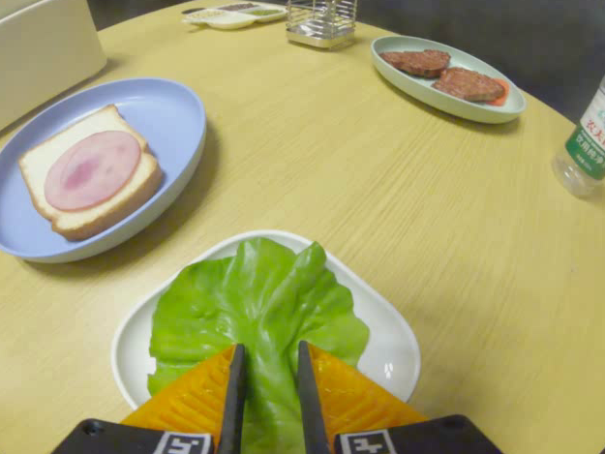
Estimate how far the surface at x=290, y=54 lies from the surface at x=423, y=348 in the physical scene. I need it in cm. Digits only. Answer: 40
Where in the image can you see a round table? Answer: x=472, y=257
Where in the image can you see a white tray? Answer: x=394, y=353
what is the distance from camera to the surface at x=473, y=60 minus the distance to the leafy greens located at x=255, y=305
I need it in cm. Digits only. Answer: 20
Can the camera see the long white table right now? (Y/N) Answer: N.
